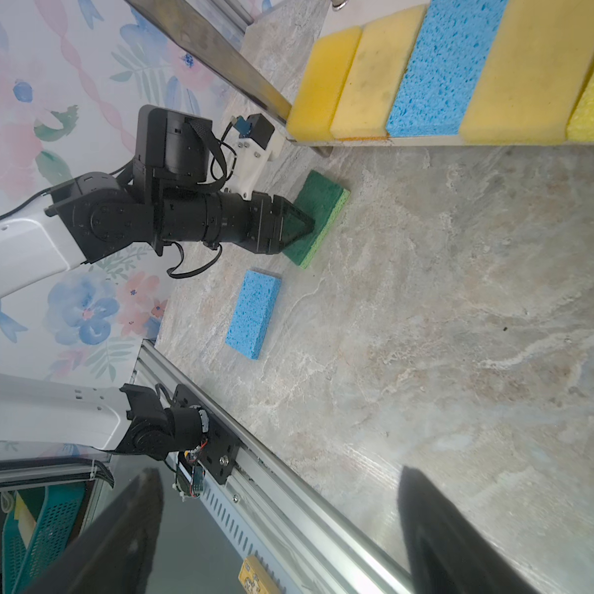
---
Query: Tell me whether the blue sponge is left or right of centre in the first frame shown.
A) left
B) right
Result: B
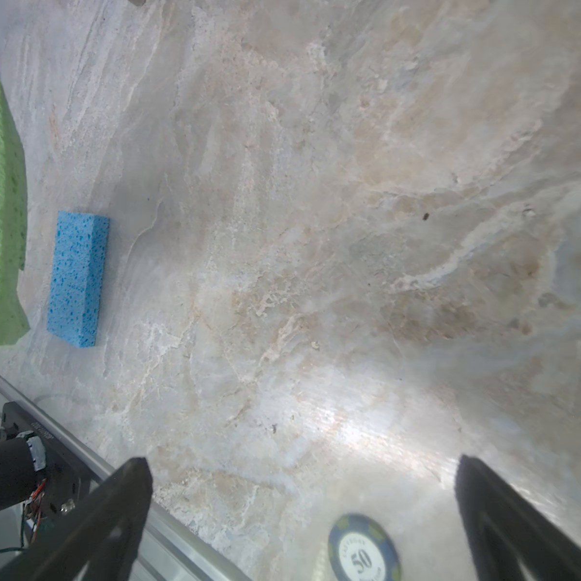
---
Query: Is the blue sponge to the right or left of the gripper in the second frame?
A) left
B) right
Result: A
